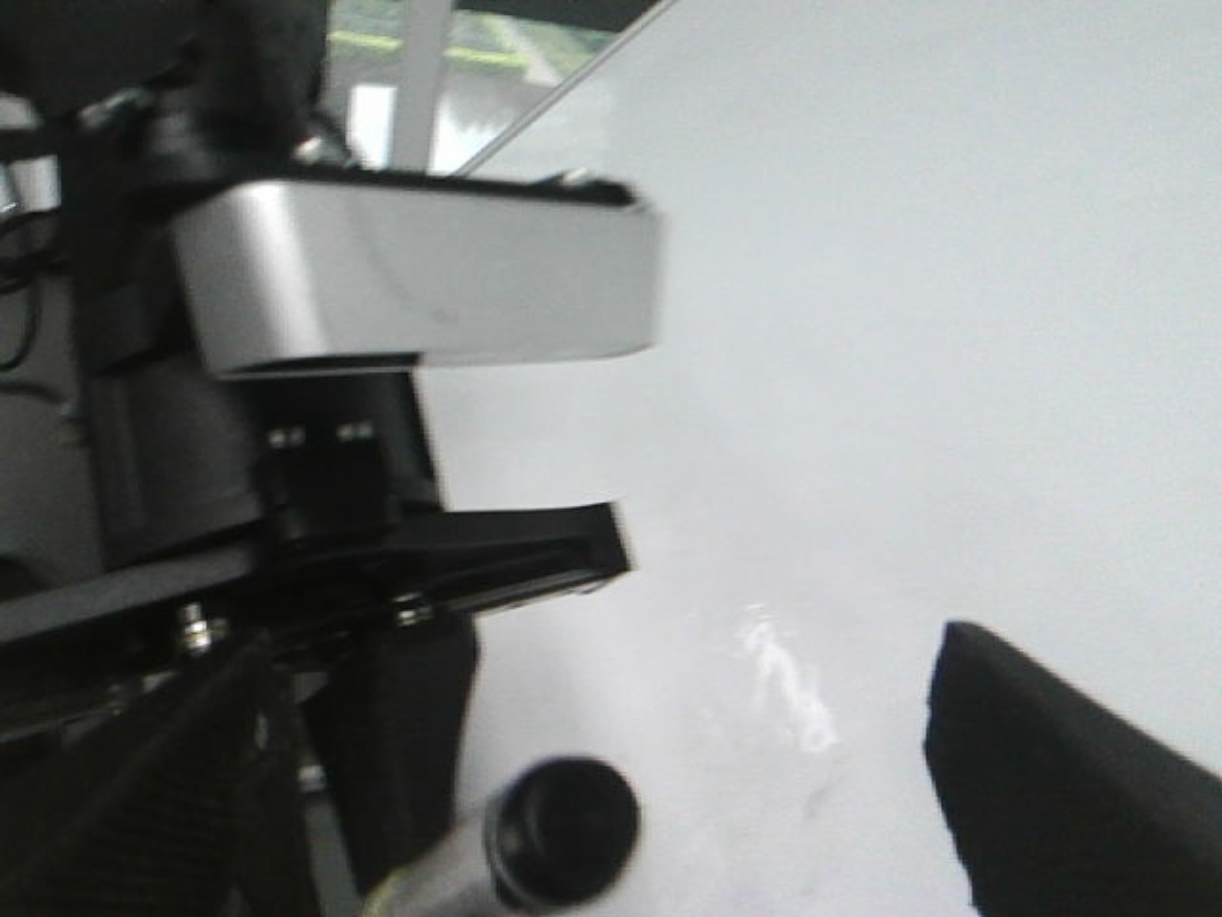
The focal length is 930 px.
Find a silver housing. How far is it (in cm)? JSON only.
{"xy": [422, 268], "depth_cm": 12.5}
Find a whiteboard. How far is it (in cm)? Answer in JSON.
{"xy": [917, 287], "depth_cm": 43.7}
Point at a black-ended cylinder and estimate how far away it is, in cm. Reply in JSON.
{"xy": [558, 831], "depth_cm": 11.2}
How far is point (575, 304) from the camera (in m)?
0.14
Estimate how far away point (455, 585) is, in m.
0.19
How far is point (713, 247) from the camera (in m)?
0.55
